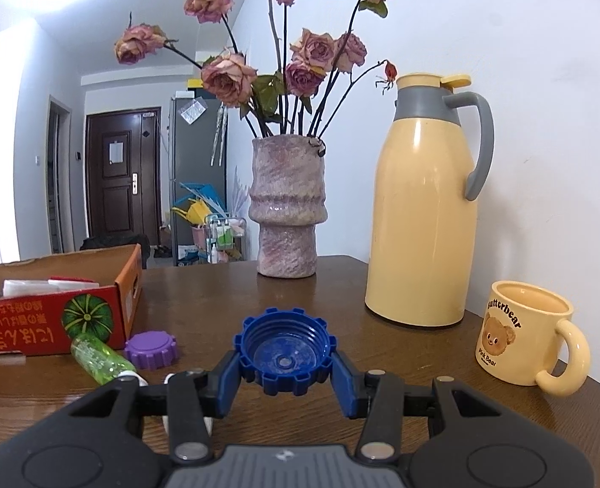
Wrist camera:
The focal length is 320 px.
**Question:** What's the depth of the blue cap in this frame? I need it in mm. Leave out the unit. Write None for anything that's not in the picture.
**Answer:** 150

**Question:** Pixel <359, 319> is how far from the cream thermos jug located at <426, 214>? I need it in mm. Leave out the unit. Write None for anything that's not in the picture.
**Answer:** 152

**Question:** Give the depth of pixel <230, 435> relative to the camera. I need it in mm. Leave out the unit.
**Answer:** 182

**Question:** Can you see the bear mug? Write 1 for yes and 0 for no.
**Answer:** 1

**Question:** Any purple cap in view? Write 1 for yes and 0 for no.
**Answer:** 1

**Question:** Camera distance of pixel <307, 305>? I need it in mm. Leave out the unit.
**Answer:** 427

